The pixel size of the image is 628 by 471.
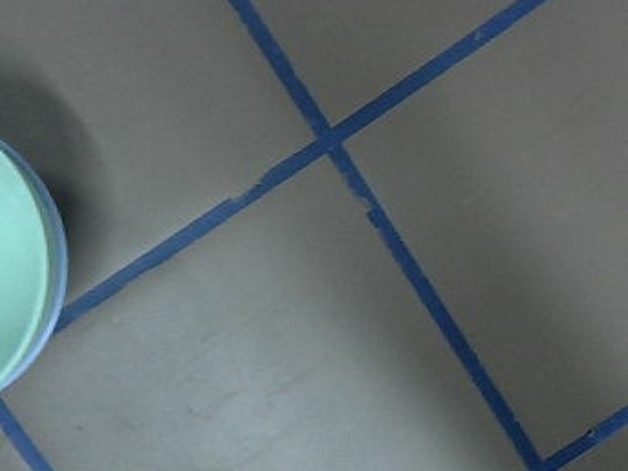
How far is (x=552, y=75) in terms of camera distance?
48.9cm

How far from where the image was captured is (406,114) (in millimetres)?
485

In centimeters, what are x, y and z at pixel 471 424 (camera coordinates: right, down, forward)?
(9.5, 11.3, 50.0)

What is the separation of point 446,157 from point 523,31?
3.29 inches

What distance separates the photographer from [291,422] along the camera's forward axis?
0.49 meters

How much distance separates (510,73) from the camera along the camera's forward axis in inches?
19.19

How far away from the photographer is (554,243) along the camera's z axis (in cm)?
49.6

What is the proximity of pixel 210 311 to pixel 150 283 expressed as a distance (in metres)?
0.04

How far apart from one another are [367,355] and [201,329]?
98mm

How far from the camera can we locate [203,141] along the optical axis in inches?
18.87

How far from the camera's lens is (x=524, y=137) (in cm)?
49.1

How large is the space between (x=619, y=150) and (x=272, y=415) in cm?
25.6

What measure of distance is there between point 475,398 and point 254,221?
168 mm

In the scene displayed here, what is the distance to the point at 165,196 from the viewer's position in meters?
0.48

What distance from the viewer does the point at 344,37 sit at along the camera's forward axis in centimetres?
48.0

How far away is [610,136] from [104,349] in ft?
1.04

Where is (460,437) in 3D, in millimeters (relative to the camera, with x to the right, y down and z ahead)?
(88, 121, 501)

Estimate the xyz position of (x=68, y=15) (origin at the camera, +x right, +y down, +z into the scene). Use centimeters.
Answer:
(-13.3, -11.9, 47.0)
